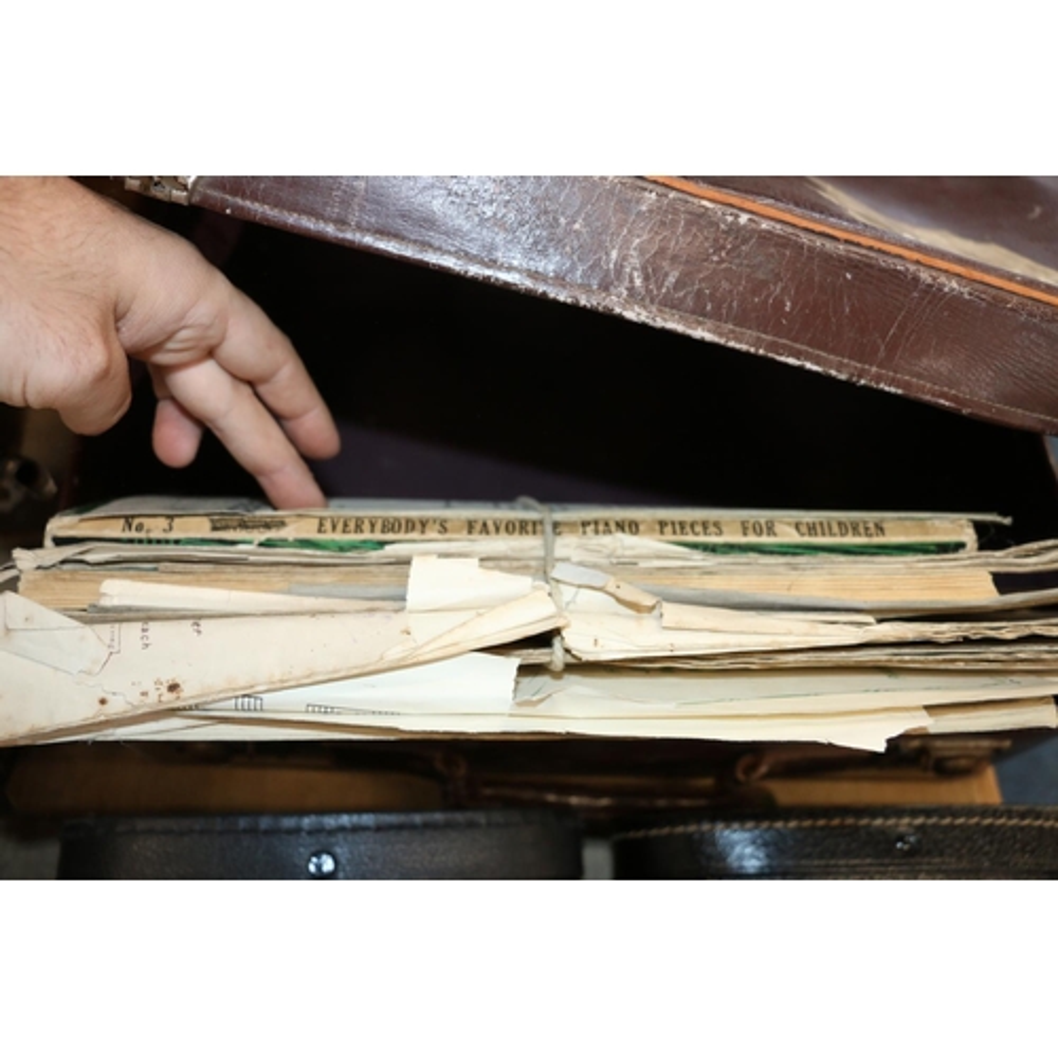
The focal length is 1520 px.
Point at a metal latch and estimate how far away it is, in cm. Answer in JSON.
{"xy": [161, 187], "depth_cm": 51.9}
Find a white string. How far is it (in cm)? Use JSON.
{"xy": [549, 576], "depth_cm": 53.1}
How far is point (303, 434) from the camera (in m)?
0.65
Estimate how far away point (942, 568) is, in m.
0.54
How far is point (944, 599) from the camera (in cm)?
52.8
